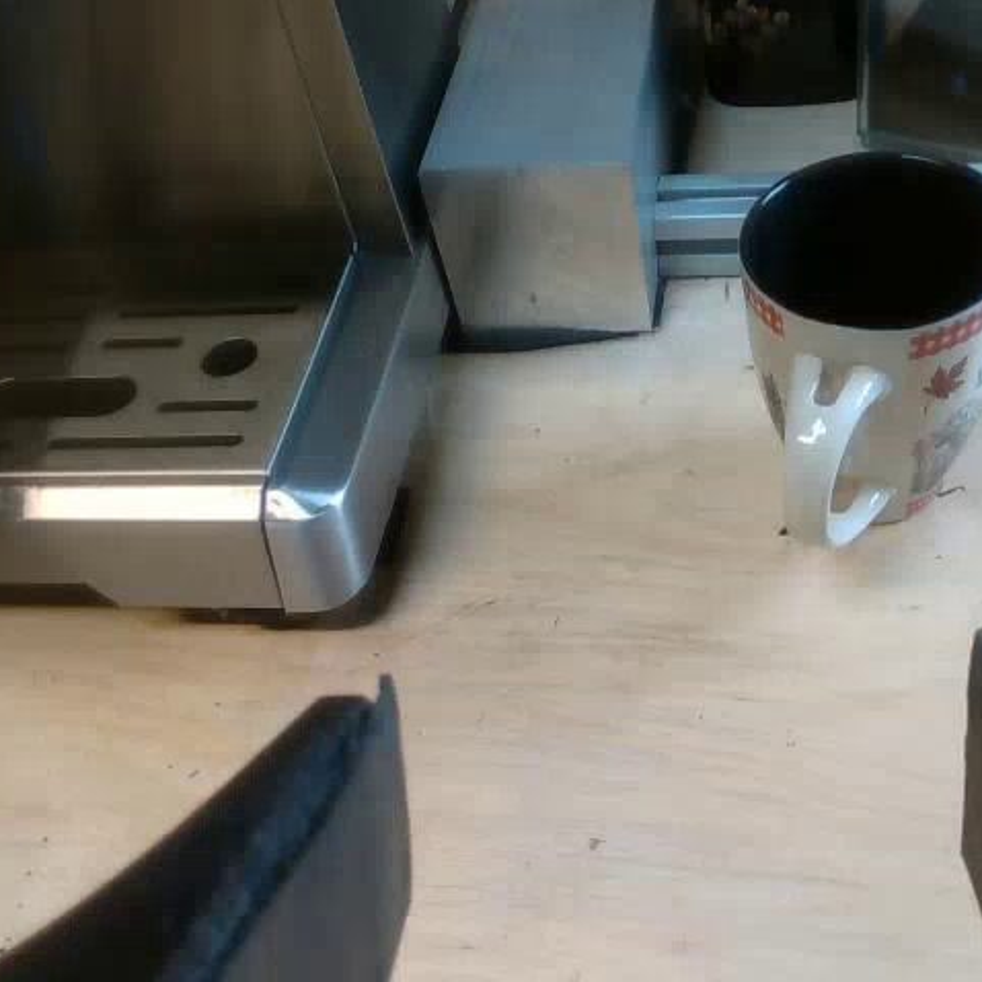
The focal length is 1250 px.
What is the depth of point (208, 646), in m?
0.421
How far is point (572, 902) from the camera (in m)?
0.349
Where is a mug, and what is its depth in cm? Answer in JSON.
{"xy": [886, 346], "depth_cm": 34.2}
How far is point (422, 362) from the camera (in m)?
0.460
